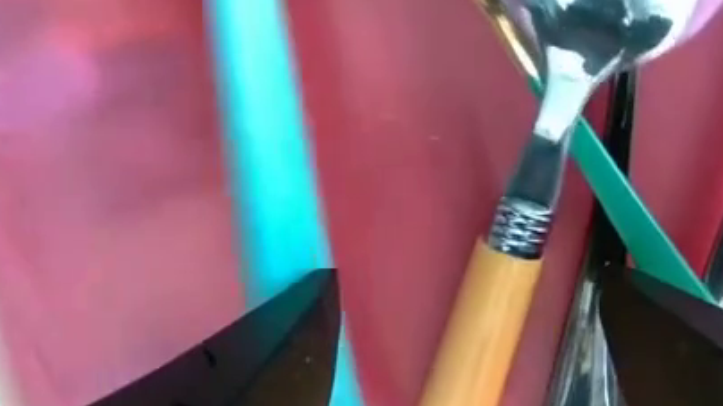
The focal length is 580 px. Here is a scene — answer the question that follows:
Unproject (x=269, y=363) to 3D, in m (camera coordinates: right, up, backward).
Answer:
(-0.011, -0.020, -0.072)

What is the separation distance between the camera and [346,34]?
121 mm

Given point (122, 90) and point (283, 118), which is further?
point (122, 90)

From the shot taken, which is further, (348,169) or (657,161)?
(348,169)

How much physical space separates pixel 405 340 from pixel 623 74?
0.243 feet

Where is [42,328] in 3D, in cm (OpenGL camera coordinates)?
(-8.4, -3.3, -16.5)

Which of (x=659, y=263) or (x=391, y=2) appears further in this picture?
(x=391, y=2)

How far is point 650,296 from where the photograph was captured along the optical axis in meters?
0.09

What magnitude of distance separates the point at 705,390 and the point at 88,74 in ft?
0.46

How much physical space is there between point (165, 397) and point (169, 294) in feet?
0.30

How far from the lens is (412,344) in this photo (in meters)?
0.13

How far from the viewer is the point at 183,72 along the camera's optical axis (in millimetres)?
134

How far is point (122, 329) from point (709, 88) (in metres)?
0.15

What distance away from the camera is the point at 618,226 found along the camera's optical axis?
0.319 feet

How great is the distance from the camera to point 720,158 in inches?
4.09

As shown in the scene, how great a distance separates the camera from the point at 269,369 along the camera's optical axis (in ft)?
0.24

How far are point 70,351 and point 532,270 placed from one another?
0.13 metres

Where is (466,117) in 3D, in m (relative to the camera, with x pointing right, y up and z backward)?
(0.021, 0.017, -0.117)

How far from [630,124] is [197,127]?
0.09 metres

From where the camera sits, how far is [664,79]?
0.10 m

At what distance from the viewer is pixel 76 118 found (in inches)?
5.74

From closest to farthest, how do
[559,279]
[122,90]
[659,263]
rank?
[659,263] → [559,279] → [122,90]

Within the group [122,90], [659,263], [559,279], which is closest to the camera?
[659,263]
